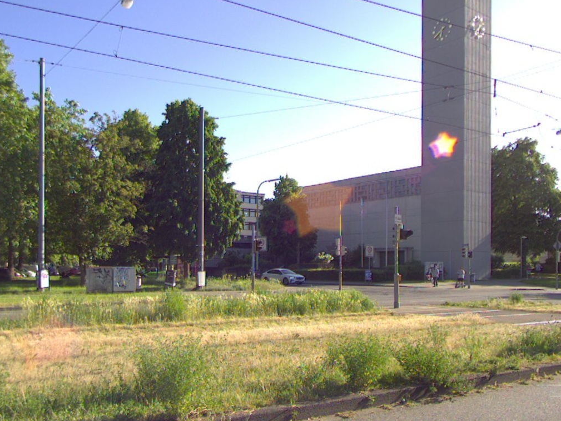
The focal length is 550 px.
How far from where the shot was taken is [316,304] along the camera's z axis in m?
15.9

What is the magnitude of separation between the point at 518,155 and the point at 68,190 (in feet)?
192

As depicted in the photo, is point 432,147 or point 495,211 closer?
point 432,147

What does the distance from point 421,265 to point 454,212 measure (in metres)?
6.47

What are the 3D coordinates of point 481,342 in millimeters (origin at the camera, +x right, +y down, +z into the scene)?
(3337, 2155, 9525)

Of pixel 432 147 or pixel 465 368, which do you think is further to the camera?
pixel 432 147

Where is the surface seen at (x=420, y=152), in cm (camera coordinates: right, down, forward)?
(1505, -599, 6306)

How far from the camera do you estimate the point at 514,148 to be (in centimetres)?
7252

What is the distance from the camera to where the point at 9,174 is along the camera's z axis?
37.7 meters

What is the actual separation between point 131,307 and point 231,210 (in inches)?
1493

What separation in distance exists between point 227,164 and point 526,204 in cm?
4080

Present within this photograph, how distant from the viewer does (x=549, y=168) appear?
7388cm

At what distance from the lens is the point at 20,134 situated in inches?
1481

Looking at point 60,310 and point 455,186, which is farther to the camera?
point 455,186

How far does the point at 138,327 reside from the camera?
11.0 meters

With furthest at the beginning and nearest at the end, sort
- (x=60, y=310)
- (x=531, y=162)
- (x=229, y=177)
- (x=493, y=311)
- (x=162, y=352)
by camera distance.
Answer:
(x=531, y=162) > (x=229, y=177) > (x=493, y=311) > (x=60, y=310) > (x=162, y=352)

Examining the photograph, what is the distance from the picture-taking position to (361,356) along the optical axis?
5961 mm

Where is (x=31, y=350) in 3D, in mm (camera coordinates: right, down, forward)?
(-3693, 1990, 7632)

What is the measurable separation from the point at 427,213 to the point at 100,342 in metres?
56.3

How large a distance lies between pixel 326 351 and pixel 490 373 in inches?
79.4

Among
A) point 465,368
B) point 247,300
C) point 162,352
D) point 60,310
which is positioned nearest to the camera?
point 465,368

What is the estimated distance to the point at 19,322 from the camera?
10747 mm

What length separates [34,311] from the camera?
11549mm
